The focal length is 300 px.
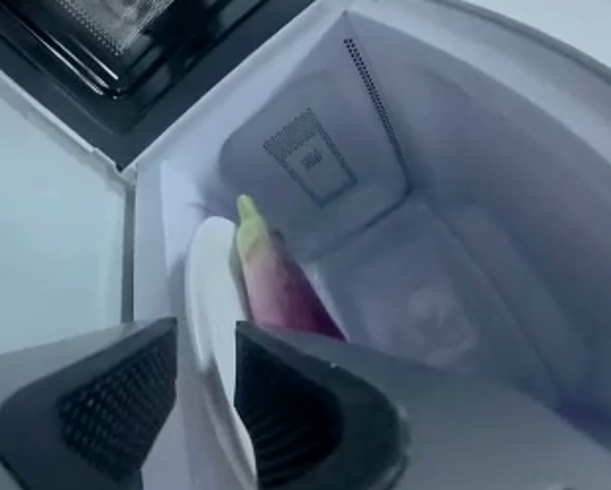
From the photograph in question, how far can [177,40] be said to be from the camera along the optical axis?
0.510ft

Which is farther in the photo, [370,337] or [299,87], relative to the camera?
[370,337]

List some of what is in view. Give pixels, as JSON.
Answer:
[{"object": "white plate", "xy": [211, 333]}, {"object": "purple eggplant", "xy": [276, 274]}]

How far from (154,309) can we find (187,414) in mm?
57

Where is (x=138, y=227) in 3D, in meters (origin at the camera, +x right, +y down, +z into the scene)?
(-0.115, -0.009, 0.185)

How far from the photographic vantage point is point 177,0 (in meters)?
0.141

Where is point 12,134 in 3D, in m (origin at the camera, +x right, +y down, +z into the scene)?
(-0.195, -0.068, 0.127)

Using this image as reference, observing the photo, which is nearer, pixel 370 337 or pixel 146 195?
pixel 146 195

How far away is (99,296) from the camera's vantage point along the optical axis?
155 mm

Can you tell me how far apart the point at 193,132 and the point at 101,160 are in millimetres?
82

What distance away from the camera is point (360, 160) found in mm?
327

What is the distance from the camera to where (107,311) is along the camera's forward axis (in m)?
0.156

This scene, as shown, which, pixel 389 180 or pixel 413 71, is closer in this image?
pixel 413 71

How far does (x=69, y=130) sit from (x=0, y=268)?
0.403ft

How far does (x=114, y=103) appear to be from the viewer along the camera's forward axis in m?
0.166

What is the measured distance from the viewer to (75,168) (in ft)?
0.575

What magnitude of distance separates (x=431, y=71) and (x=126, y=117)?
0.202m

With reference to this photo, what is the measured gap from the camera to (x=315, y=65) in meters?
0.187
